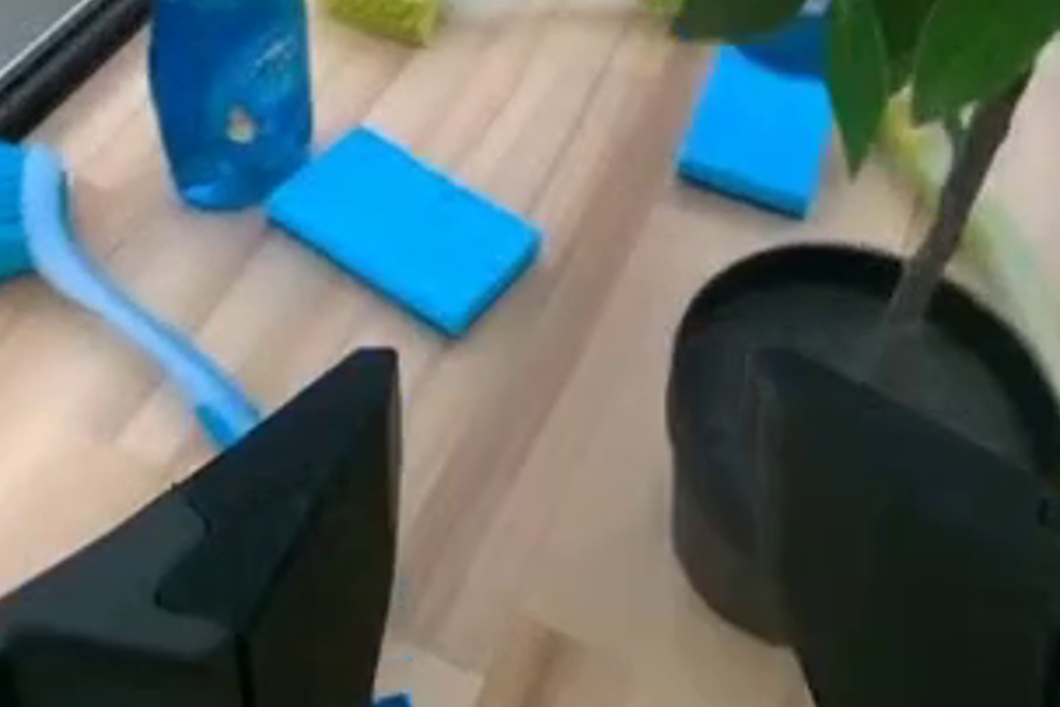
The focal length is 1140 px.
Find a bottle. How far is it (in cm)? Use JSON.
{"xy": [232, 75], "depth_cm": 45.3}
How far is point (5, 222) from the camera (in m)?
0.455
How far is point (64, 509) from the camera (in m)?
0.403
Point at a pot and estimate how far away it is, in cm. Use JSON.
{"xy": [799, 299], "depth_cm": 38.4}
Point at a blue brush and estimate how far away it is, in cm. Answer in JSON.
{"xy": [5, 194], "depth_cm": 46.1}
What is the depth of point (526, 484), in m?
0.423
